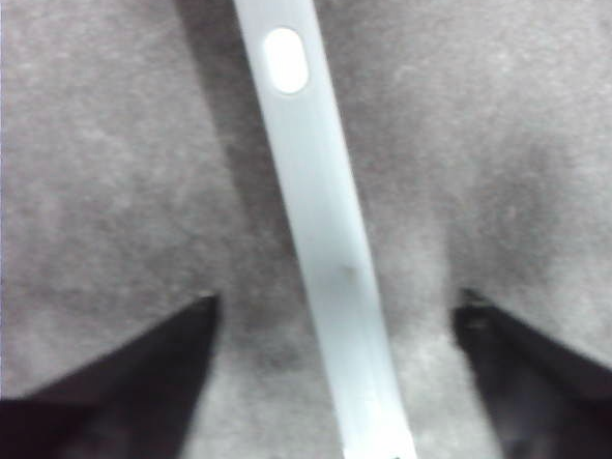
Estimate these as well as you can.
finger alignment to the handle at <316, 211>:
left 1 centimeter; up 3 centimeters
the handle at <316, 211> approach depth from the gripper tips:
1 centimeter
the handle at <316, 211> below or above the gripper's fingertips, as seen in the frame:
above
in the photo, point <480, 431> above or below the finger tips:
below
